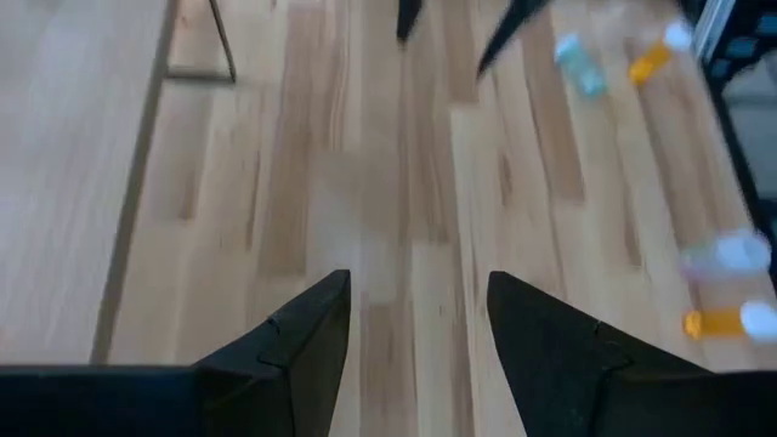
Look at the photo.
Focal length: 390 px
Give the horizontal offset in the image from the fingertips to the slim orange bottle seen at (678, 35). Use centimetres. Roughly is fine. Count left as positive. -28
how far to the white cap seen at (756, 313) from the fingertips
Use centimetres. Roughly is fine. 34
Would moving the gripper 70 centimetres in its pointing direction leave it still before the slim orange bottle seen at (678, 35)? No
